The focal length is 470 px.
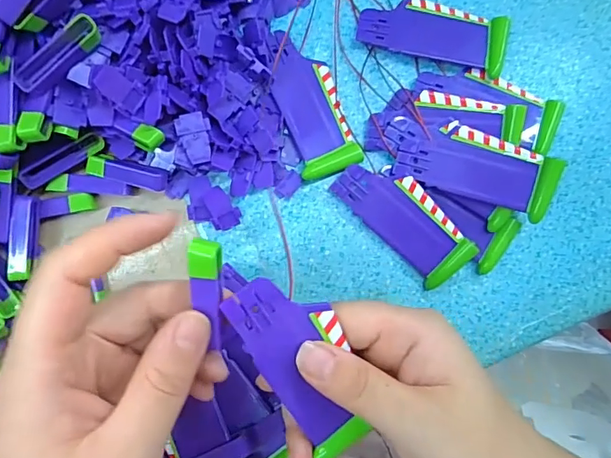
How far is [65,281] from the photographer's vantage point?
15.7 cm

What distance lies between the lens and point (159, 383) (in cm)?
16.3

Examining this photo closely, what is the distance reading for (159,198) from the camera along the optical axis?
278mm

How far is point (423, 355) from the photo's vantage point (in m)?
0.188

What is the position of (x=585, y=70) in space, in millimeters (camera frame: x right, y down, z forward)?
(174, -99, 290)

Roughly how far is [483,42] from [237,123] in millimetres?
154

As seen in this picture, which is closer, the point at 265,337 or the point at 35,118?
the point at 265,337

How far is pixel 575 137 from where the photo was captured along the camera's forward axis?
0.291 m

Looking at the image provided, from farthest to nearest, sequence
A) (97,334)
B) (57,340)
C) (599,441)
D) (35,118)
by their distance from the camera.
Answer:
(599,441)
(35,118)
(97,334)
(57,340)

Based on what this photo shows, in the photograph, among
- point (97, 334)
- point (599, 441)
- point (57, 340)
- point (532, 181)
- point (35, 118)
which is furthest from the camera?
point (599, 441)

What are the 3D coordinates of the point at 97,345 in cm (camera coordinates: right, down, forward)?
(-7.7, 4.3, 17.5)

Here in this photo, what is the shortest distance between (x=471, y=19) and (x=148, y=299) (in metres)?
0.243

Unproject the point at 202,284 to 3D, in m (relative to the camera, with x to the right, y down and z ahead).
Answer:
(-0.039, 0.021, 0.177)

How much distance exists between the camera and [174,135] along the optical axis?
0.844ft

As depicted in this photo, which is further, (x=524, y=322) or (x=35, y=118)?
(x=524, y=322)

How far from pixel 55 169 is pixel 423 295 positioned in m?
0.224

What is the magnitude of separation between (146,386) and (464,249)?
189 millimetres

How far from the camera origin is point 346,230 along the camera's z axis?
11.25 inches

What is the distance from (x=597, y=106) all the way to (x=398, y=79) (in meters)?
0.127

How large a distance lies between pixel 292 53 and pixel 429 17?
0.086 m

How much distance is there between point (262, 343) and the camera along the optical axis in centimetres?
18.9

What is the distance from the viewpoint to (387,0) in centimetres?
28.7

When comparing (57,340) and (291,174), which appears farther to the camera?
(291,174)
